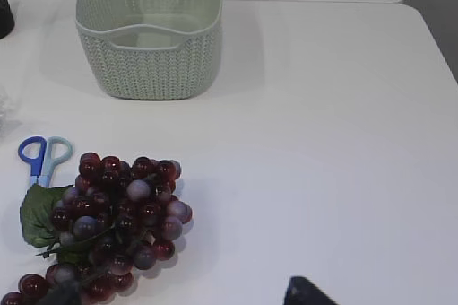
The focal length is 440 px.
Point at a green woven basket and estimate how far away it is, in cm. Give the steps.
Location: (151, 49)
Edges: (84, 50), (220, 50)
Size in pixels = 220 − 84 = 136 px
Physical size ≈ 14.6 cm
Depth = focal length × physical size ÷ size in pixels = 440 × 14.6 ÷ 136 = 47.2 cm
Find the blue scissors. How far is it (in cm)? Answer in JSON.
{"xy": [42, 165], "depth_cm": 44.7}
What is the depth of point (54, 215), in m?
0.338
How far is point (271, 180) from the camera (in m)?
0.440
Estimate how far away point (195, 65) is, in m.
0.469
